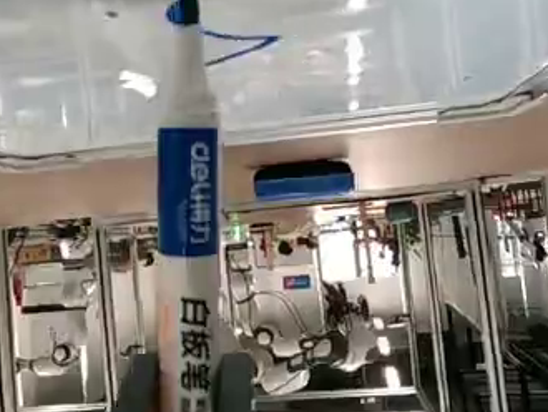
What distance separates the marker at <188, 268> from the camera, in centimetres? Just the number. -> 13.8
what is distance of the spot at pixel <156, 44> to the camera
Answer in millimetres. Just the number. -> 184
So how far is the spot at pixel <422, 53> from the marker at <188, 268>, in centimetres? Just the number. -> 13.2
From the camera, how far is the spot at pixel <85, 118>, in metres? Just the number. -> 0.277
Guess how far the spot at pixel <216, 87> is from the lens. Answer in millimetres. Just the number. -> 248
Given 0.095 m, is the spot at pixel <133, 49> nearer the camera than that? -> No.
